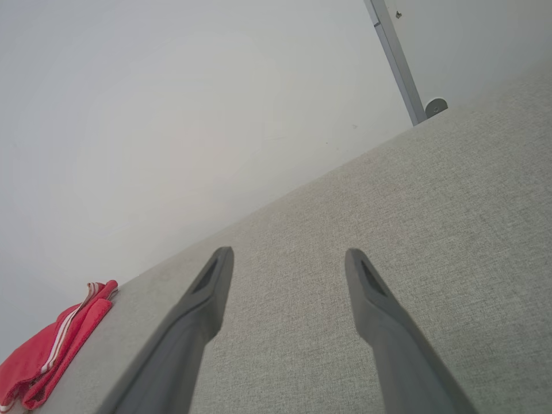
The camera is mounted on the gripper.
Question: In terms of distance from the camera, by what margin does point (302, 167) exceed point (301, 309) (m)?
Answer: approx. 0.407 metres

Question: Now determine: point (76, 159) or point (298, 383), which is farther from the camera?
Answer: point (76, 159)

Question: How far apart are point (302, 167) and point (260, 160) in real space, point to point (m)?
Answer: approx. 0.096 metres

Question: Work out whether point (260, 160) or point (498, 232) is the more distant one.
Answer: point (260, 160)

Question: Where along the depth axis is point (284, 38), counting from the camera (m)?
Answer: approx. 0.509 metres

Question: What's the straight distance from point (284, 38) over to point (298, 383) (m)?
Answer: approx. 0.526 metres

